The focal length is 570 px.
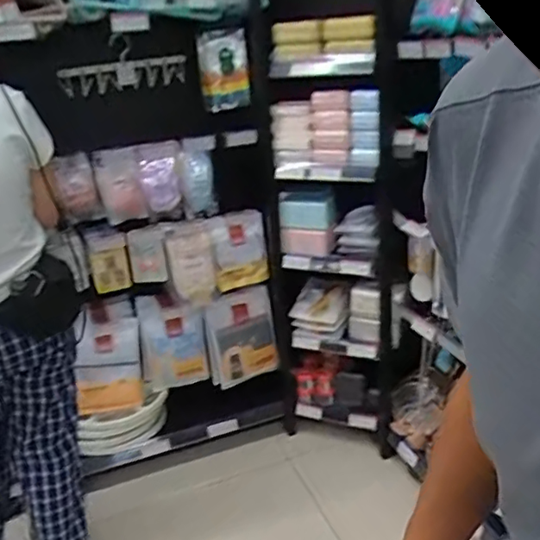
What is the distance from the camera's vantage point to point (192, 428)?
74.53 inches

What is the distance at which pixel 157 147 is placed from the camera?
1.596 m

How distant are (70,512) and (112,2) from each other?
1307 millimetres

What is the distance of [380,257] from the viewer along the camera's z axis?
1.637m

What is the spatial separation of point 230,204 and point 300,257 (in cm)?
27.4

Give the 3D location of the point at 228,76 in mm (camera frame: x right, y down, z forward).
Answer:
(-121, -562, 1653)

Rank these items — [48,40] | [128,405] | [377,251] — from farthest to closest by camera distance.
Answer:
[128,405], [377,251], [48,40]

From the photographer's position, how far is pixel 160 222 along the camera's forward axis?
1.687 metres

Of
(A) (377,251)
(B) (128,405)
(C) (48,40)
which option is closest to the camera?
(C) (48,40)

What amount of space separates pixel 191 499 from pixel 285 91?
127.0 centimetres

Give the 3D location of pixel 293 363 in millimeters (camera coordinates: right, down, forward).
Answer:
(83, 329, 2004)

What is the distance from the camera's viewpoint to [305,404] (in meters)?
1.926

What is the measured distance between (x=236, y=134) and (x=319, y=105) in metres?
0.271

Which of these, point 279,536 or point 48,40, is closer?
point 48,40

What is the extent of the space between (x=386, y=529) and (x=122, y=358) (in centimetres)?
96.3

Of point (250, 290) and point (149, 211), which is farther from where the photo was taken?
point (250, 290)

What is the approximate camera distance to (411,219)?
1534 mm

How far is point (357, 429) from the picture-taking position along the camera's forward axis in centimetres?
190.4

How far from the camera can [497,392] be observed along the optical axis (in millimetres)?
294

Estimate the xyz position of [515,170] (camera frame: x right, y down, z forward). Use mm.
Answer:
(114, -46, 265)

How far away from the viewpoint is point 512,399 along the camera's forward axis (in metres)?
0.281

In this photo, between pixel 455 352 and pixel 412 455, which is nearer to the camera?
pixel 455 352

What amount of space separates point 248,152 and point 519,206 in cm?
150.9
